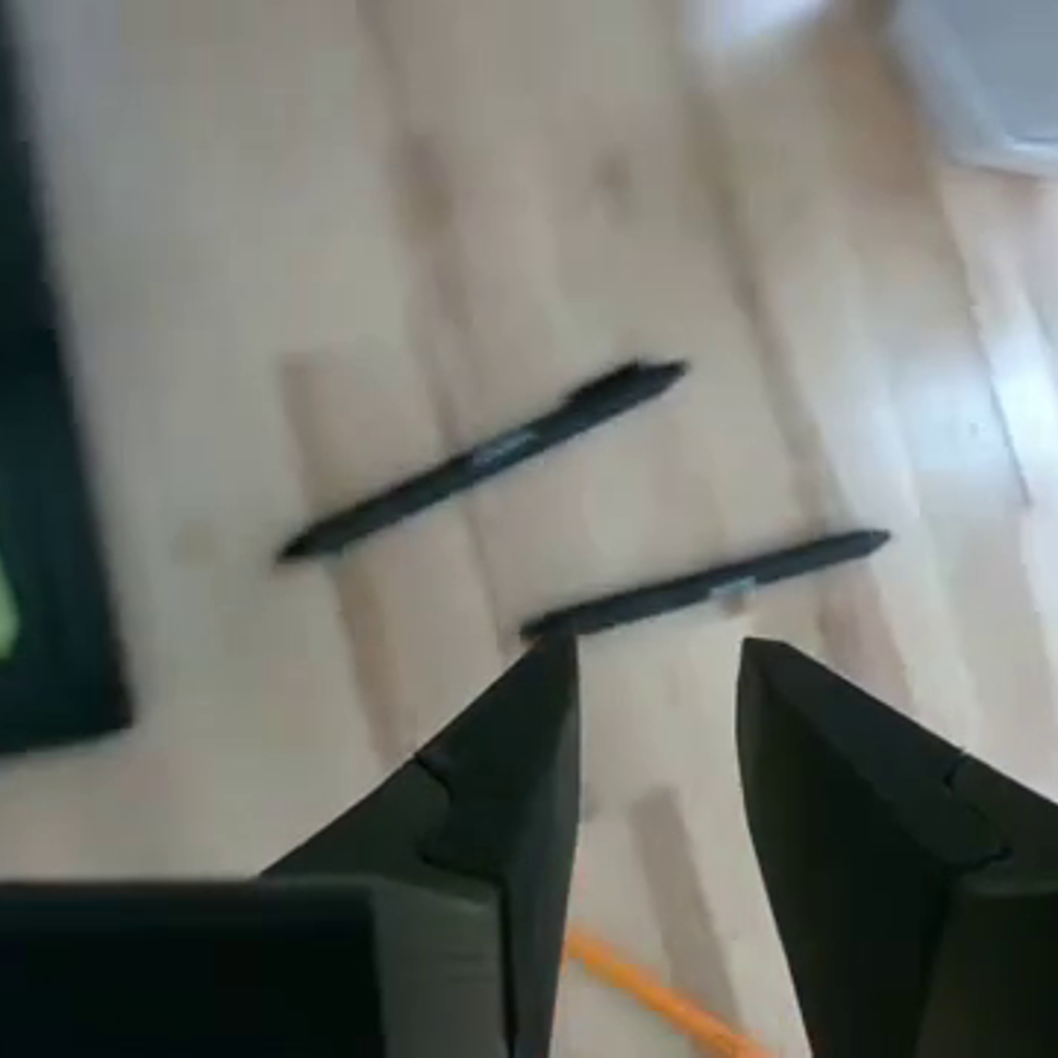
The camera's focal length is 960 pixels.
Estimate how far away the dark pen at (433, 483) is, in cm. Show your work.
Real size ≈ 14.3 cm
Endpoints: (280, 560), (677, 361)
Size in pixels = √((677 - 280)² + (560 - 361)²) = 444 px
Depth = focal length · real size / size in pixels = 960 · 14.3 / 444 = 30.9 cm
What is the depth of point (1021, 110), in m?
0.363
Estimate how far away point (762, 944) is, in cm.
30.7
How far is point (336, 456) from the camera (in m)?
0.274
